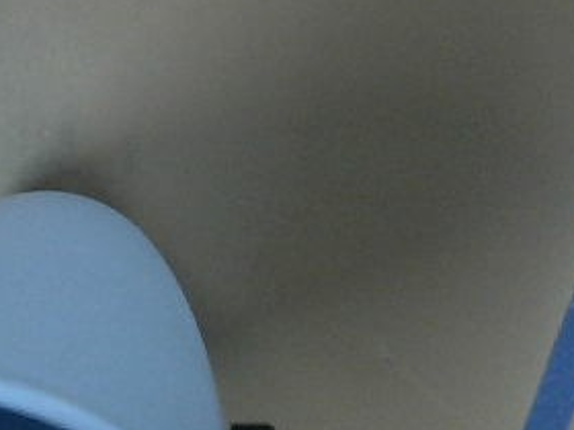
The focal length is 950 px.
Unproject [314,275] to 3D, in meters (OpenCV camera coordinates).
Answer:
(0.006, 0.013, 0.219)

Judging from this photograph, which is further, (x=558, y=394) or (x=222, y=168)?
(x=558, y=394)

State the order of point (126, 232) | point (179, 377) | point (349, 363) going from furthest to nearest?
point (349, 363) → point (126, 232) → point (179, 377)

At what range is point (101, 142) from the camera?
20.5 cm

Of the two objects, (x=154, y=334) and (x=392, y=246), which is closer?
(x=154, y=334)

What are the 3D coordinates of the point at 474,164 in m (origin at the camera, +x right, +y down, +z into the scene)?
(0.040, -0.011, 0.212)

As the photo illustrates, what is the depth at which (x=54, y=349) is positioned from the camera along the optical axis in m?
0.123

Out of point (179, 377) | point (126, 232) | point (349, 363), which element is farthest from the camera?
point (349, 363)

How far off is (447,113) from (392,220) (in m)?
0.026

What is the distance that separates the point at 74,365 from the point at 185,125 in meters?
0.092

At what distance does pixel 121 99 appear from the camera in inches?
7.95

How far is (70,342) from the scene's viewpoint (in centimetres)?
12.7

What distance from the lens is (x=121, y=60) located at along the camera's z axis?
0.199 meters

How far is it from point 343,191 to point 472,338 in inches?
1.81

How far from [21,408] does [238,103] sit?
10.5 centimetres

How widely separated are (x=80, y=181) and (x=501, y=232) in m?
0.093

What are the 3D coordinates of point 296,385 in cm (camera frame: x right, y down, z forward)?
(0.2, 4.0, 22.7)

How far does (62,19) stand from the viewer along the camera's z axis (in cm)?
19.5

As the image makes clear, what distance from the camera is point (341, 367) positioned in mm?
226

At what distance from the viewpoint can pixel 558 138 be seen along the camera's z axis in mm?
212

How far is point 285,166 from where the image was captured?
0.687ft

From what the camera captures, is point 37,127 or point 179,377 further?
point 37,127

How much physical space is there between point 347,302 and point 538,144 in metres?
0.053
